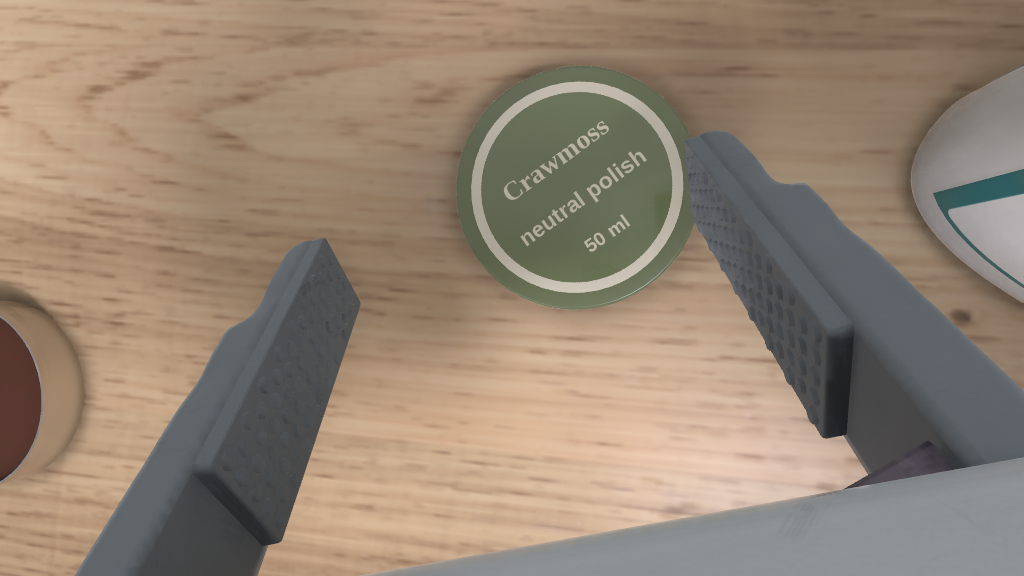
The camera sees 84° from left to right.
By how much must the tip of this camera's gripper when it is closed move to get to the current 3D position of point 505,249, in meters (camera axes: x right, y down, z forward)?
(-0.001, 0.004, 0.032)

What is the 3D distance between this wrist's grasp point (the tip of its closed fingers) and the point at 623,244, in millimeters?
43

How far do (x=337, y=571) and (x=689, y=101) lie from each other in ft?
0.669

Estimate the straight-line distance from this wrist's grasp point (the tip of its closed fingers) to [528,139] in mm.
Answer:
43

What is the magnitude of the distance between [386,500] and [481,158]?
0.406 feet

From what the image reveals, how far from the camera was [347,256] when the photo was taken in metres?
0.205

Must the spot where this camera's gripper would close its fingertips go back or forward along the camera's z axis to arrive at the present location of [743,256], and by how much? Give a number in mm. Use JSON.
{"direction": "back", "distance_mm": 42}

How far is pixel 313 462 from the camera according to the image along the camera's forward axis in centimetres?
20.8

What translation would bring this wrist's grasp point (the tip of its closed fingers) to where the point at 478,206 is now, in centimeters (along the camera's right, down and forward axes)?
(-1.0, -0.9, 3.3)

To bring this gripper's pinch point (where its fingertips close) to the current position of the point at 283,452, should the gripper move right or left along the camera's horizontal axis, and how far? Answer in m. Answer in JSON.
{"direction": "left", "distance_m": 0.041}

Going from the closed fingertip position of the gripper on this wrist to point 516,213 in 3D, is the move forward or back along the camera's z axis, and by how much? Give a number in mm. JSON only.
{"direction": "forward", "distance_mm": 31}

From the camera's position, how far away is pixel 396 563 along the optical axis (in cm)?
20.3

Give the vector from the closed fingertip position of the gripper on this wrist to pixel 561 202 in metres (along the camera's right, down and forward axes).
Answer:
(0.016, -0.010, 0.029)

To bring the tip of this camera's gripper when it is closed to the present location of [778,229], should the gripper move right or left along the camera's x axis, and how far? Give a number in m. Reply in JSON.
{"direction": "right", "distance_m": 0.044}

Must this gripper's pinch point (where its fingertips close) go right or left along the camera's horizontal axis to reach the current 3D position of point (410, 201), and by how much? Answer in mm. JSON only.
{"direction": "left", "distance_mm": 35}

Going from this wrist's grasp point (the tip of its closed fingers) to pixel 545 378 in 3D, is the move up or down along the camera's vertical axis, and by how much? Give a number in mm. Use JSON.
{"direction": "down", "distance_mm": 47}

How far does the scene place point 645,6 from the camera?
0.189 meters

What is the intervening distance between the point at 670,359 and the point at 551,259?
2.09 inches

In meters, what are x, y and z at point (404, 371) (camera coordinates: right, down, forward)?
(-0.038, 0.029, 0.202)

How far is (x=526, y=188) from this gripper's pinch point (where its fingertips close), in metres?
0.034
